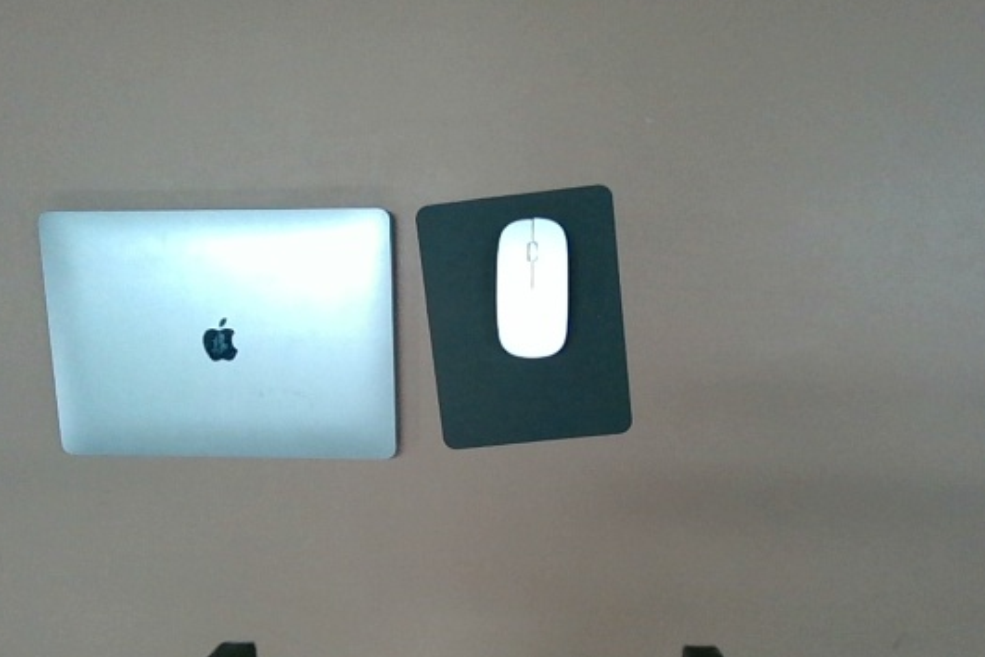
Query: Which half of the photo could be discarded by mistake without losing the silver laptop, right or left?
1) right
2) left
Result: 1
Query: Switching this landscape shot to portrait by rotating it 90 degrees to the left, is the silver laptop below or above the white mouse?
1) above
2) below
Result: 2
Query: Which would use up more space in a suitcase: the silver laptop or the white mouse?
1) the white mouse
2) the silver laptop
Result: 2
Query: Which one would be too big for the other's tight-fitting case, the white mouse or the silver laptop?
1) the silver laptop
2) the white mouse
Result: 1
